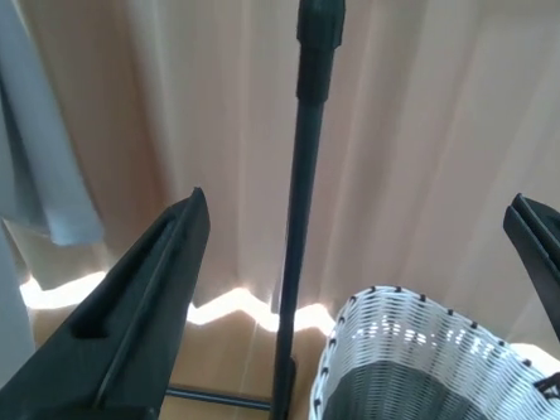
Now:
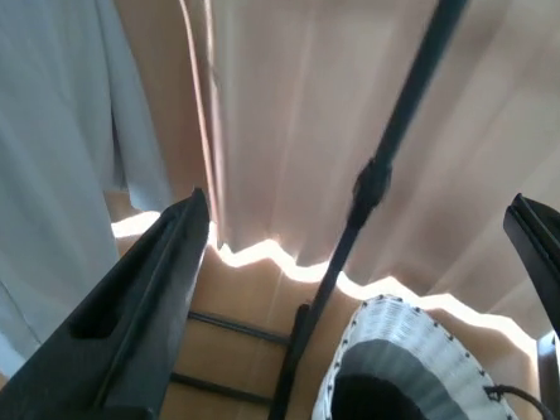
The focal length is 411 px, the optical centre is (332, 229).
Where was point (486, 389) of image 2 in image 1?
[538, 385]
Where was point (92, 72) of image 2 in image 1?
out of view
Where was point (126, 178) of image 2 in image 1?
[42, 202]
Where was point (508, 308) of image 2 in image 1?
[530, 326]
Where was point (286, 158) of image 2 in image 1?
[238, 163]
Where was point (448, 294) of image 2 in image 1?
hidden
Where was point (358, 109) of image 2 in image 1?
hidden
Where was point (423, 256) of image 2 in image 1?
[417, 272]
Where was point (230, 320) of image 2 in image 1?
[193, 389]
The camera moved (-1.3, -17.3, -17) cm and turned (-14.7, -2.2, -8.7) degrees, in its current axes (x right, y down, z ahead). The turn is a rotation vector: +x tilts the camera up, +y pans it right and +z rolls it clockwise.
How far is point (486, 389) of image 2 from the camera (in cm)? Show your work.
In image 1: (538, 385)
Lens distortion: small
Without the rotation = (538, 385) rotated by (14.7, 2.2, 8.7) degrees = (526, 303)
Parallax in y = 303 - 389 = -86 px
Pixels from centre = 303 - 229 = 74 px
Depth = (focal length * move down - pixels from centre * move ahead) / parallax = (411 * (-17.3) - 74 * (-17)) / (-86) = (-7110.3 - (-1258)) / (-86) = -5852.3 / (-86) = 68.0 cm
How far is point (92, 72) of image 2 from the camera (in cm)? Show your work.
In image 1: out of view, so can't triangulate
Depth: about 60.8 cm
